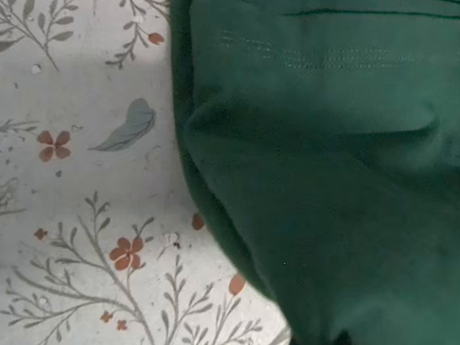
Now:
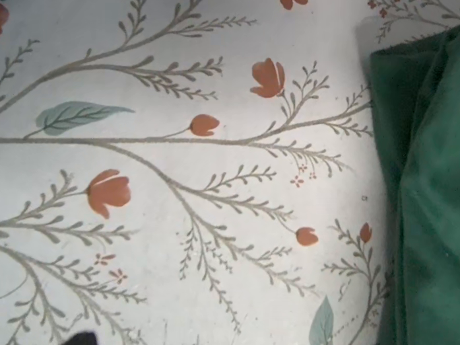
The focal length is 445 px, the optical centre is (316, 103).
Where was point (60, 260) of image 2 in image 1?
out of view
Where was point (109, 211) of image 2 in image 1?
out of view
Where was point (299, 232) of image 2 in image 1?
out of view
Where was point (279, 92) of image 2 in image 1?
out of view
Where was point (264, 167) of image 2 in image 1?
out of view
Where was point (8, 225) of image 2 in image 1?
out of view
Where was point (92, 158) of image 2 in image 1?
out of view
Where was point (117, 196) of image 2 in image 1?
out of view
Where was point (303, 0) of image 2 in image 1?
out of view
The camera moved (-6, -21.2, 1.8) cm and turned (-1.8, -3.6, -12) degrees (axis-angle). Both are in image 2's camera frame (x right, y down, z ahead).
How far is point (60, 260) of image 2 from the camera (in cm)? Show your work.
In image 1: out of view, so can't triangulate
Depth by eye ≈ 16.0 cm
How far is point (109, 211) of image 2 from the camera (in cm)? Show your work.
In image 1: out of view, so can't triangulate
Depth by eye ≈ 16.6 cm
